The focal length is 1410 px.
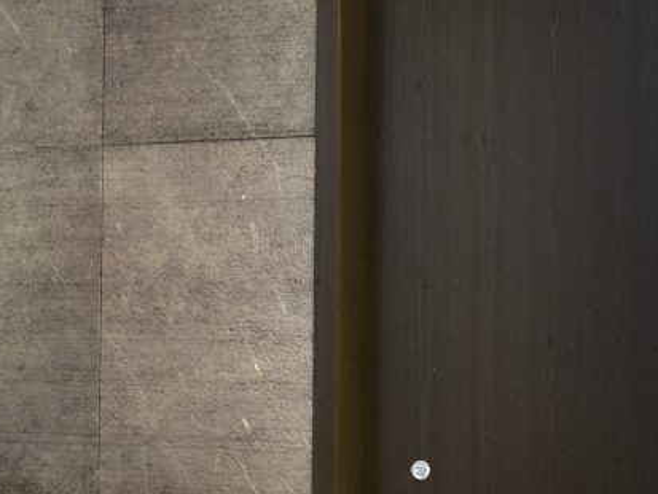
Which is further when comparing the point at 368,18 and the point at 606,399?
the point at 368,18

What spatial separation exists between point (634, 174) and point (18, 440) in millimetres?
1891

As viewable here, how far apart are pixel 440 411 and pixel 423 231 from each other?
0.50 metres

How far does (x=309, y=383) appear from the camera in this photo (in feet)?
12.4

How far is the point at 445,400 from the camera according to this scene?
390 centimetres

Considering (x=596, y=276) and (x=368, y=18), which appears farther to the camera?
(x=368, y=18)

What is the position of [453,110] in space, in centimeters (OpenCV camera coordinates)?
(35, -38, 395)

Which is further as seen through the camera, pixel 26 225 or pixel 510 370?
pixel 26 225

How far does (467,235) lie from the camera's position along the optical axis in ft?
12.8

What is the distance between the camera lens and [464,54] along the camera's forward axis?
3.95 metres

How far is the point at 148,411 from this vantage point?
393 centimetres

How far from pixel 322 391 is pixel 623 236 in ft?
2.97

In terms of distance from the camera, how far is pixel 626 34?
381cm

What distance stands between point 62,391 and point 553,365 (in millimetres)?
1387

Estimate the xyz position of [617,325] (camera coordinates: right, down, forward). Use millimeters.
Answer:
(769, 211, 3762)

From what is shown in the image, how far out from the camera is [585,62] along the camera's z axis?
12.6ft

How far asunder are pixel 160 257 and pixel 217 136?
37 centimetres

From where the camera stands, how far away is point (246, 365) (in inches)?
151

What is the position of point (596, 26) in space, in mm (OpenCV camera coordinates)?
(724, -596, 3840)

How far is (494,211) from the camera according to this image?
3894 mm

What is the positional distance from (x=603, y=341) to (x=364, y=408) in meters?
0.70
